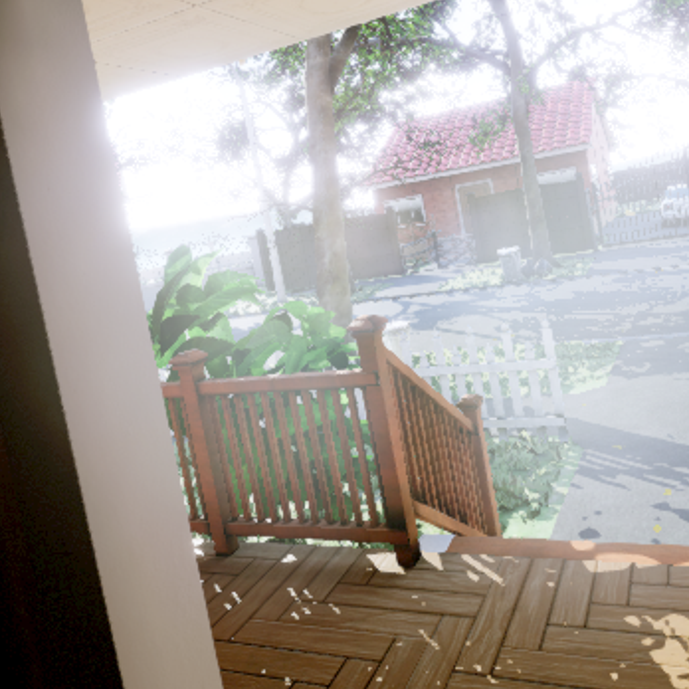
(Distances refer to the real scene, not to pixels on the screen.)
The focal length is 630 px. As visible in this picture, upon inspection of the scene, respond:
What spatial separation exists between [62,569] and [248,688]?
1.97 m

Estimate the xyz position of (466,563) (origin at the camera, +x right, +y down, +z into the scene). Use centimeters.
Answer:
(58, 98, 303)

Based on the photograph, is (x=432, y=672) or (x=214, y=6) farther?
(x=214, y=6)

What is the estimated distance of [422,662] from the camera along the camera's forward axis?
2.51 m

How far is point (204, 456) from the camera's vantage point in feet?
11.6

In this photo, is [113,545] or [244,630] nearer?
[113,545]

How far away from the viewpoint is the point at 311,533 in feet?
11.0

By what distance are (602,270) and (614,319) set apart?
20.3 feet

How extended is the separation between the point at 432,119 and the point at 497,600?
31152 millimetres

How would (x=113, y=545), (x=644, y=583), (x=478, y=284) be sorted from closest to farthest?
(x=113, y=545) → (x=644, y=583) → (x=478, y=284)

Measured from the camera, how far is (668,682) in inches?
83.2

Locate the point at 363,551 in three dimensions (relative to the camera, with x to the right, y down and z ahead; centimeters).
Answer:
(12, 100, 336)

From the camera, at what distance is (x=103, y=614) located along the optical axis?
0.89 meters

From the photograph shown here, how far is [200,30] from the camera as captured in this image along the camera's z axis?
342cm

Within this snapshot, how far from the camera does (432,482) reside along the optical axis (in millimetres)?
3436

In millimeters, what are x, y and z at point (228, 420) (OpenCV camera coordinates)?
(-566, 361, 3448)

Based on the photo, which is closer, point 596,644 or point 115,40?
point 596,644

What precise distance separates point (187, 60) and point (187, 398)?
213cm

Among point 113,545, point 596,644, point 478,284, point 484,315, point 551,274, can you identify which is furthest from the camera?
point 478,284

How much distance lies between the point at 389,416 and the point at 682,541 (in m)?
2.46

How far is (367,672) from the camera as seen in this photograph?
2.54 meters

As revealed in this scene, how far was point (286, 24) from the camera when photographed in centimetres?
350

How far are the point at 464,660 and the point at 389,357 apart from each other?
4.09ft
